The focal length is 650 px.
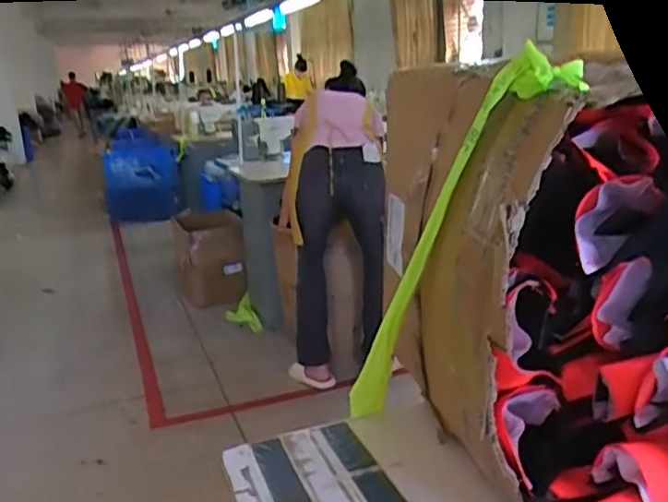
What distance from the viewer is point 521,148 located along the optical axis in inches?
21.41

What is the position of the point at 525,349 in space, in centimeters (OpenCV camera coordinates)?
(16.6, 8.5, 56.6)

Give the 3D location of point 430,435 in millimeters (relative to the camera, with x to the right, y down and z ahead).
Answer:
(122, 234, 829)

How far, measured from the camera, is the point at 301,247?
2.453 meters

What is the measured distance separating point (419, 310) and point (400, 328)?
1.36 inches

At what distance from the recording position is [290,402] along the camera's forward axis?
7.966 feet

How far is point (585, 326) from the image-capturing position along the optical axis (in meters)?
0.642

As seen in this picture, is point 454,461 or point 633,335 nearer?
point 633,335

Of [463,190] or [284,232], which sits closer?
[463,190]

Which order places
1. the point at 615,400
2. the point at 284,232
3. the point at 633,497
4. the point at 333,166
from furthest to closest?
1. the point at 284,232
2. the point at 333,166
3. the point at 615,400
4. the point at 633,497

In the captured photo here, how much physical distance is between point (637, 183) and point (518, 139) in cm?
10.3

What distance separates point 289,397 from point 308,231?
2.041 ft

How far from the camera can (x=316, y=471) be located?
77.6 centimetres

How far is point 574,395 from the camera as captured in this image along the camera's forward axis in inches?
25.47

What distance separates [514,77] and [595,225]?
5.90 inches

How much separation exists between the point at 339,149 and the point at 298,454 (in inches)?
59.47

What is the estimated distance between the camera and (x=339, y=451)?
80.9 centimetres

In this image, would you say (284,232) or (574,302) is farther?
(284,232)

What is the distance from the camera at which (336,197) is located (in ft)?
7.516

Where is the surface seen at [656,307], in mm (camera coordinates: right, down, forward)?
(287, 51, 582)

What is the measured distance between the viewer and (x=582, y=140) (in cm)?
71.4

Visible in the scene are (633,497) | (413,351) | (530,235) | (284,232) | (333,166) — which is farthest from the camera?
(284,232)

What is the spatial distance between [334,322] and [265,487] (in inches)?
67.61
